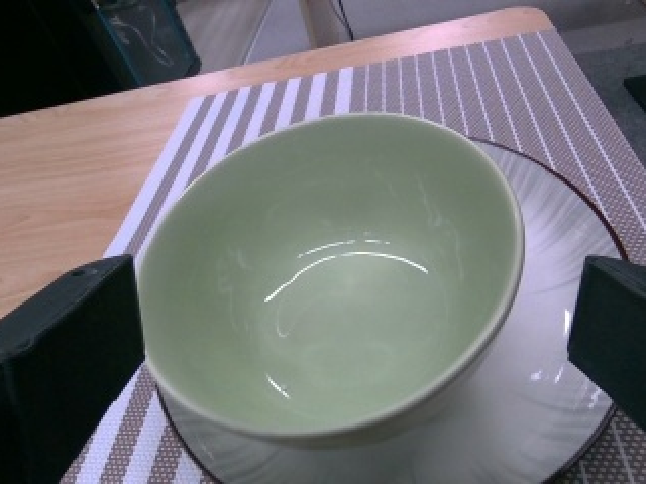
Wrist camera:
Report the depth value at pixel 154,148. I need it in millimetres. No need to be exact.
351 millimetres
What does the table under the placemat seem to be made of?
It seems to be made of wood or a wood-look material.
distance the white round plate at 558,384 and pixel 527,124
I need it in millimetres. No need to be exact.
168 millimetres
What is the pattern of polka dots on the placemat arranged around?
The placemat has stripes, not polka dots.
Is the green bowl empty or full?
Empty
